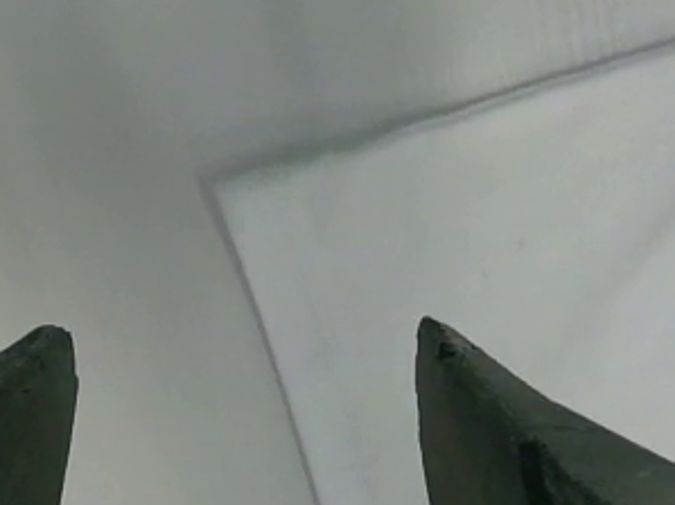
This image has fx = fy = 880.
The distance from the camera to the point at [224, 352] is 241 mm.
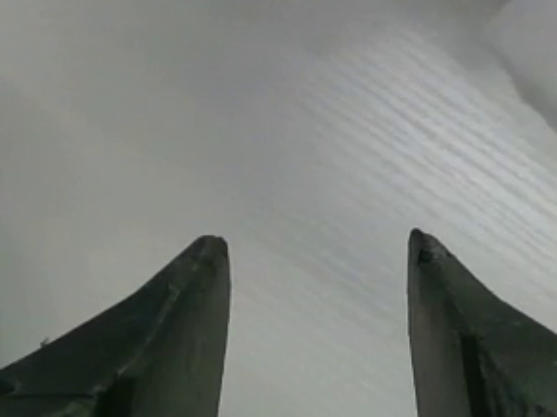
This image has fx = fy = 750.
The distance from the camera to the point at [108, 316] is 103 mm.
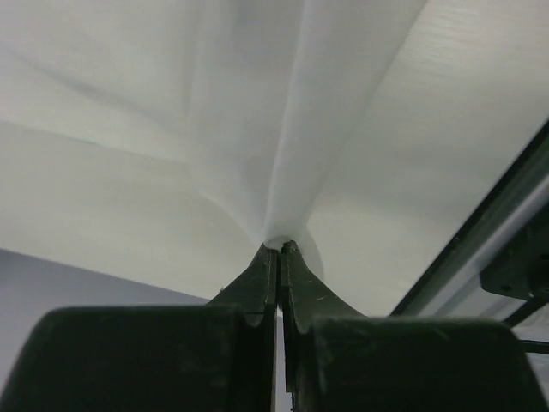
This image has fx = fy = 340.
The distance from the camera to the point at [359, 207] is 202 mm.
